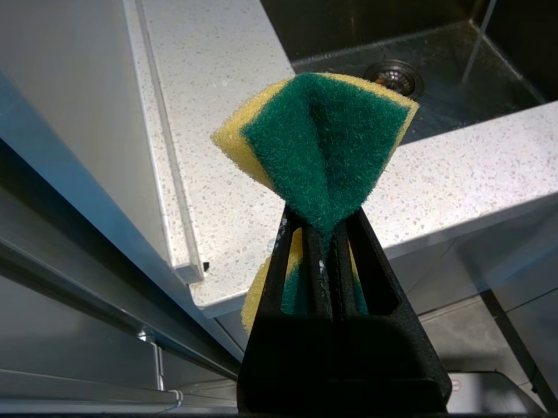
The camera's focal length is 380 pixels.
Q: In this image, is the spot at (311, 24) over 30cm away from the camera? Yes or no?
A: Yes
Q: Depth estimate for the spot at (195, 206), please. Measure in cm.
A: 36.2
Q: From the camera's viewpoint, is the spot at (94, 63) closer in than the spot at (80, 166)? Yes or no?
A: No
Q: For this photo, is the spot at (71, 74) or the spot at (101, 256) closer to the camera?
A: spot at (71, 74)
